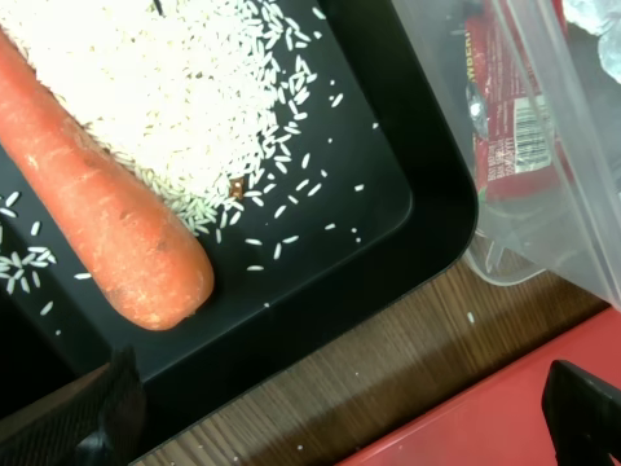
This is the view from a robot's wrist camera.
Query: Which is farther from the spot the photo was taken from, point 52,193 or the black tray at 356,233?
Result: Between point 52,193 and the black tray at 356,233, the object deeper in the scene is the black tray at 356,233.
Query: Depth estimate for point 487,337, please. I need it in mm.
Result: The distance from the camera to point 487,337 is 212 millimeters.
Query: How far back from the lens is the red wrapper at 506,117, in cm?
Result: In camera coordinates, the red wrapper at 506,117 has a depth of 16.8 centimeters.
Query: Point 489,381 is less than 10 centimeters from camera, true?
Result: no
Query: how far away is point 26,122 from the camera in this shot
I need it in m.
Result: From the viewpoint of this photo, point 26,122 is 0.144 meters away.
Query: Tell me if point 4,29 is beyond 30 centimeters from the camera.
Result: no
